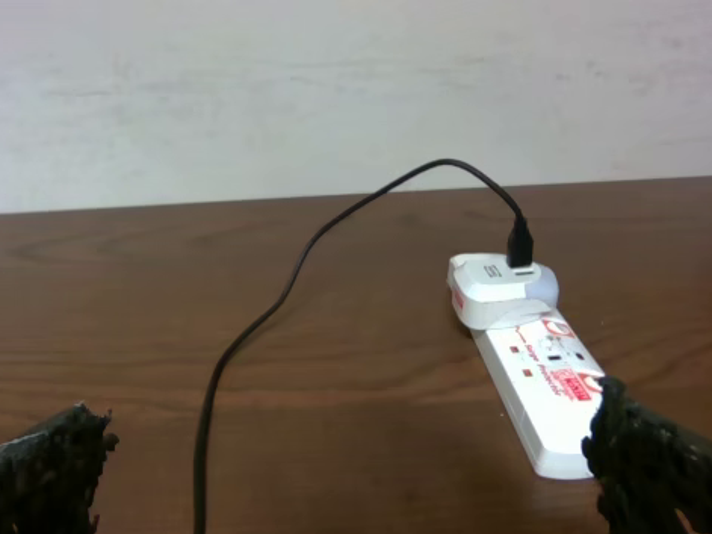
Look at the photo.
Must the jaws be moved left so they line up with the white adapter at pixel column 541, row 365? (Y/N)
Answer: N
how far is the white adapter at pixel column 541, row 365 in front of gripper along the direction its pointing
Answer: 7.4 inches
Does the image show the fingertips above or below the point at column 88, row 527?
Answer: above
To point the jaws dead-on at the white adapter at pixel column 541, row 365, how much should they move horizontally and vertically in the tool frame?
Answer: right by 5.2 inches and down by 4.5 inches
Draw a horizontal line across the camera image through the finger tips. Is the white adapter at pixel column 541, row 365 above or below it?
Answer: above
